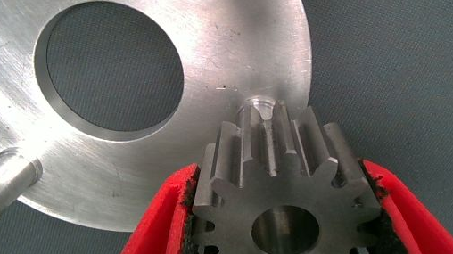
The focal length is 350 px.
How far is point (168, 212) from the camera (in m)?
0.07
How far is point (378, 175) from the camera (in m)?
0.08
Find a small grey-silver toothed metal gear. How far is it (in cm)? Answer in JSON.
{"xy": [284, 198], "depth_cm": 7.3}
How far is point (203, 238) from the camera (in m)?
0.08
